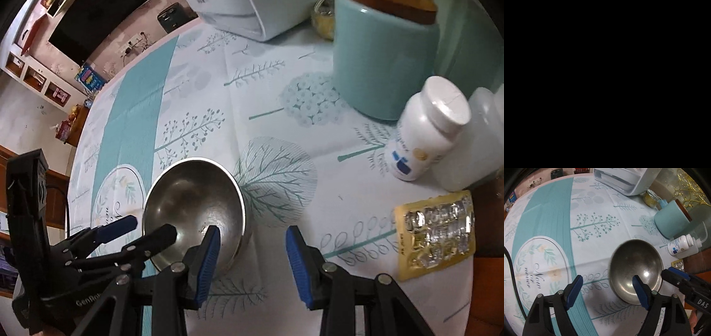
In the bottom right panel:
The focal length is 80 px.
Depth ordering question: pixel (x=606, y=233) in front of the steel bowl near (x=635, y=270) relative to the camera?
no

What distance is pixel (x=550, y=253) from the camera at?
14.2 cm

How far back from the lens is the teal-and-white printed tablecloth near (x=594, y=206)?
19.8 cm

